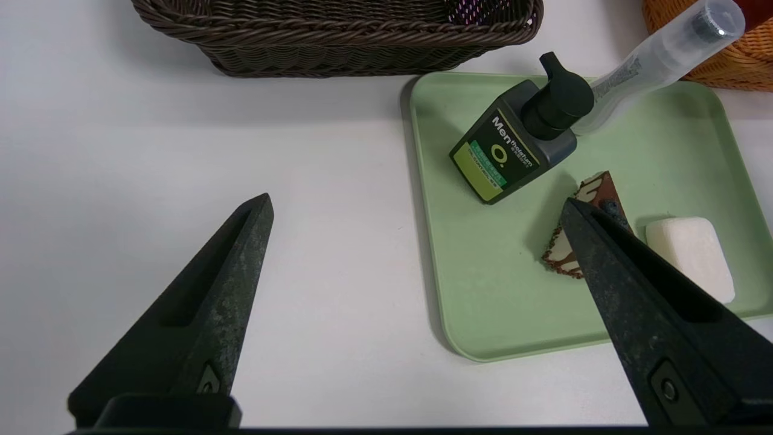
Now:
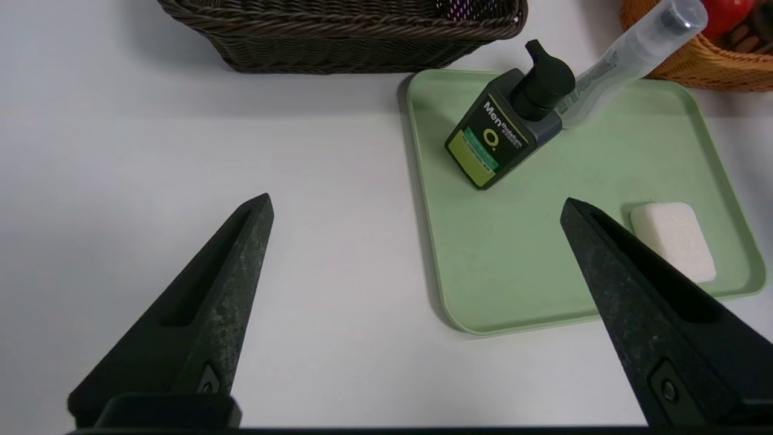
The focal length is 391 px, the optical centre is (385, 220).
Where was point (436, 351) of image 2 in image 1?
[435, 378]
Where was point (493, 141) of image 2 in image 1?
[501, 158]
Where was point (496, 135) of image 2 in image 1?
[504, 152]
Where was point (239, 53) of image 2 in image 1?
[228, 59]
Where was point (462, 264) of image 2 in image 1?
[465, 284]
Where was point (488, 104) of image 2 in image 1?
[496, 119]
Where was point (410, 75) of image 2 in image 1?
[415, 77]
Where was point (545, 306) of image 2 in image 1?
[551, 328]
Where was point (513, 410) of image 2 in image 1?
out of view
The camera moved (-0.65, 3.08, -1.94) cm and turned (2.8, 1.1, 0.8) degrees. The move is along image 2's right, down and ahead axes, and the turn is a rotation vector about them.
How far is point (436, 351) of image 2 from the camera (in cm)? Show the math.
In image 1: (435, 378)
Lens distortion: small
With the camera's turn undone = (435, 378) rotated by (-2.8, -1.1, -0.8) degrees = (431, 400)
Disparity in y = 400 − 351 = 49 px
Pixels from centre = 400 − 220 = 180 px
Depth = (focal length × move down − pixels from centre × move ahead) ÷ disparity = (391 × 3.08 − 180 × (-1.94)) ÷ 49 = (1204.28 − (-349.2)) ÷ 49 = 1553.48 ÷ 49 = 31.7 cm
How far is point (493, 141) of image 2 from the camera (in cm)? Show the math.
In image 1: (501, 158)
Lens distortion: small
With the camera's turn undone = (501, 158) rotated by (-2.8, -1.1, -0.8) degrees = (491, 176)
Disparity in y = 176 − 141 = 35 px
Pixels from centre = 176 − 220 = -44 px
Depth = (focal length × move down − pixels from centre × move ahead) ÷ disparity = (391 × 3.08 − (-44) × (-1.94)) ÷ 35 = (1204.28 − 85.36) ÷ 35 = 1118.92 ÷ 35 = 32.0 cm
